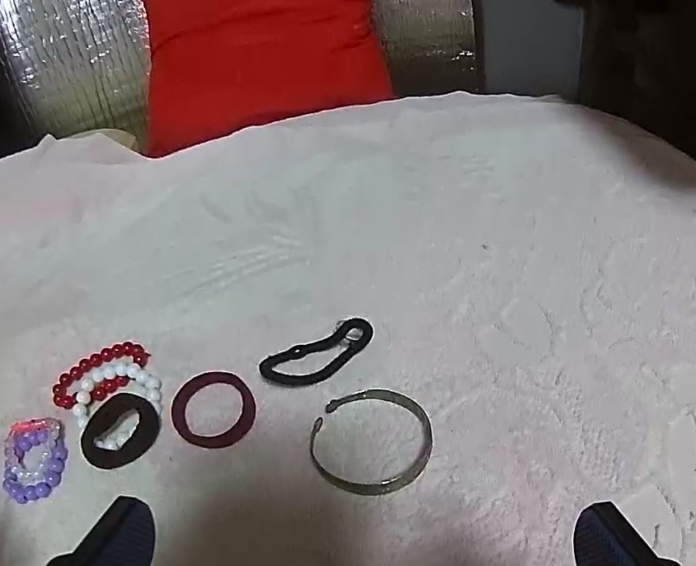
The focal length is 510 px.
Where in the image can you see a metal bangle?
[371,441]

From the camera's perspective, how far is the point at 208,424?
0.27 meters

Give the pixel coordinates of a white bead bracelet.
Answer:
(122, 388)

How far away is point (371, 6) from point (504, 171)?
0.53m

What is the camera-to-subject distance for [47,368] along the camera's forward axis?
1.114 feet

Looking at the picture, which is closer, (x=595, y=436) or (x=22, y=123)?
(x=595, y=436)

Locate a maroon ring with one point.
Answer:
(214, 406)

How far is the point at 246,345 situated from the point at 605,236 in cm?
26.9

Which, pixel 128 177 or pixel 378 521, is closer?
pixel 378 521

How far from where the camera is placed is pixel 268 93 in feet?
2.46

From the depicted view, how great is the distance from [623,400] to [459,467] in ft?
0.32

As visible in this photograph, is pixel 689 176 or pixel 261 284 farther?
pixel 689 176

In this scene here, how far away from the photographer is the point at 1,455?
0.28 metres

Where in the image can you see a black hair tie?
(317, 352)

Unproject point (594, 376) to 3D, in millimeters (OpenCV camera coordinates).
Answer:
(135, 48, 251)

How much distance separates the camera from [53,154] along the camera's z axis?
0.64m

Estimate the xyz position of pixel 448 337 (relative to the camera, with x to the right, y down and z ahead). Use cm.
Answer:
(5.9, 3.1, 29.4)

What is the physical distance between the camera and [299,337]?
0.31 m

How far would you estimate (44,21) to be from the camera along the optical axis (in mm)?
830

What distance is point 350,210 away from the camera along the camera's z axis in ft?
1.39

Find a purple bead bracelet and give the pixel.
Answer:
[33,462]

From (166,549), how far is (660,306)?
322 millimetres
